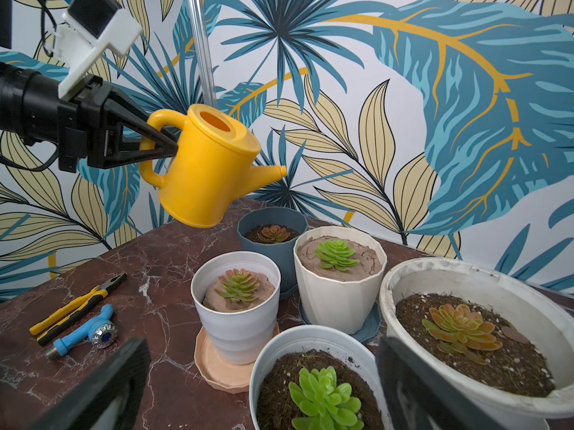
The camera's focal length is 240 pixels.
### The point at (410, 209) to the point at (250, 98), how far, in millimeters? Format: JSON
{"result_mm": 544}

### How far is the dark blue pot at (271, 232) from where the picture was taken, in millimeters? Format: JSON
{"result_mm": 471}

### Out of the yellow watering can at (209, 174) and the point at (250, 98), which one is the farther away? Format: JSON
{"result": "point at (250, 98)"}

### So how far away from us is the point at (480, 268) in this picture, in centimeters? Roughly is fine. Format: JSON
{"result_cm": 32}

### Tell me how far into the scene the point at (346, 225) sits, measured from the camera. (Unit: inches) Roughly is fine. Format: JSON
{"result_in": 28}

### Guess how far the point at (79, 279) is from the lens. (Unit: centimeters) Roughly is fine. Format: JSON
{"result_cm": 53}

